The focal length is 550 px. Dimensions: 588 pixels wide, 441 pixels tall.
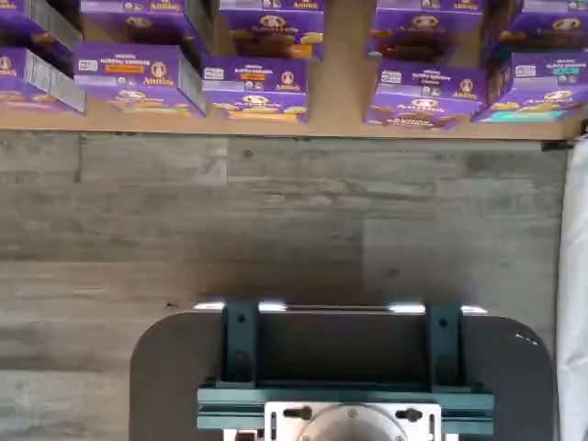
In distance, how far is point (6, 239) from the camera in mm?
1013

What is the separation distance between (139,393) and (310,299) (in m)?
0.396

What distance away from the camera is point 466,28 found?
751 millimetres

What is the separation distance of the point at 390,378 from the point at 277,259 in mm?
390

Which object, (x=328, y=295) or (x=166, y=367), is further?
(x=328, y=295)

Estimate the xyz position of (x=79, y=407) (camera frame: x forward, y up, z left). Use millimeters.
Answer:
(1011, -320, 403)

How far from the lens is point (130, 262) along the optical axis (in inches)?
39.66

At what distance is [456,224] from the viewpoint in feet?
3.248

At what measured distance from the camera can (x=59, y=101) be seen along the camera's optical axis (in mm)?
857

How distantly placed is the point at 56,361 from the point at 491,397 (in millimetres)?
769

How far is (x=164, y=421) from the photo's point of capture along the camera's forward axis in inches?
26.43

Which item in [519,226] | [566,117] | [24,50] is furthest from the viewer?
[519,226]

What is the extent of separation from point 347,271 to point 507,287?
0.931ft

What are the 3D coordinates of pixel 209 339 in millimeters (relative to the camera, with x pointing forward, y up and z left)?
(669, -131, 112)

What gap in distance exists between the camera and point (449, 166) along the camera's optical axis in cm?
99.0

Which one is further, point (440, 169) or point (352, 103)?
point (440, 169)

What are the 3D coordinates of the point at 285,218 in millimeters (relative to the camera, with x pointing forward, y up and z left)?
(999, 22, 30)

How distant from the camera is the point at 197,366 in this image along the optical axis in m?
0.669

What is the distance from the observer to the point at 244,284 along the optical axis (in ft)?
3.288

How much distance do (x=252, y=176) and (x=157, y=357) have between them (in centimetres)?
42.2

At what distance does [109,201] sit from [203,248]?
0.622 ft

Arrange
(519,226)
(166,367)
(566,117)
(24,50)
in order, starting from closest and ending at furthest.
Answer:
1. (166,367)
2. (24,50)
3. (566,117)
4. (519,226)
